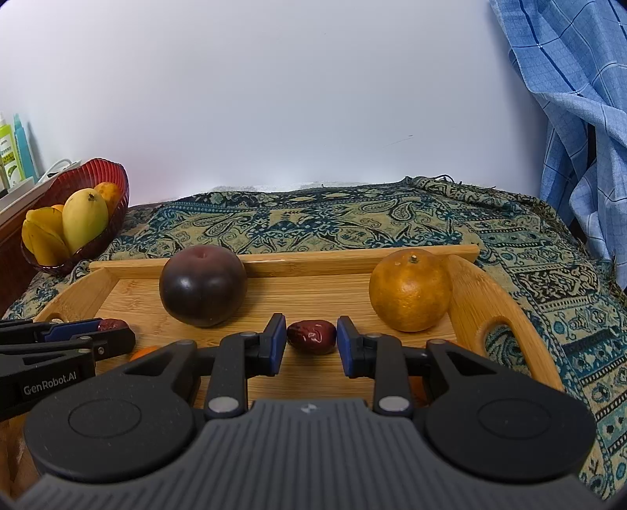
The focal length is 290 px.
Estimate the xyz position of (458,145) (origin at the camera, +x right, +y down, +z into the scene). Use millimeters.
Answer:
(271, -194, 465)

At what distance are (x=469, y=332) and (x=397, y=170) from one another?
396mm

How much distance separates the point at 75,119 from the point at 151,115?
22.7 centimetres

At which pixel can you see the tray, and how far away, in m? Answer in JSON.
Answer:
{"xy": [333, 263], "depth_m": 0.228}

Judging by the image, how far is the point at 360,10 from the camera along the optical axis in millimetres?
349

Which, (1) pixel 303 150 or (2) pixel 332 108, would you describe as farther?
(1) pixel 303 150

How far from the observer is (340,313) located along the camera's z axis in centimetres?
19.7

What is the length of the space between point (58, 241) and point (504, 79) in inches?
30.17

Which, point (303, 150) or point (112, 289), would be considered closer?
point (112, 289)

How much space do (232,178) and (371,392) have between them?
1.533ft

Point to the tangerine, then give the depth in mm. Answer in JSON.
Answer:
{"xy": [410, 290], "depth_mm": 157}

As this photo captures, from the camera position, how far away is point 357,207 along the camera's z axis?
1.210ft

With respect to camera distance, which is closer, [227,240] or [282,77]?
[227,240]

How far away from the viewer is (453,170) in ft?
1.610

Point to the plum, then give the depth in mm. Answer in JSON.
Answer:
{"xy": [203, 286], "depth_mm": 180}

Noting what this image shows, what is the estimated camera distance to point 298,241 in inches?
11.82

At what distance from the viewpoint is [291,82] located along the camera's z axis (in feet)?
1.401

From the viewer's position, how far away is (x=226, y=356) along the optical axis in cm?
8.0

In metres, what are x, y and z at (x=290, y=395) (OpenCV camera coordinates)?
(-0.012, 0.081, 0.150)

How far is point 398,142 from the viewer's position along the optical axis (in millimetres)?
472
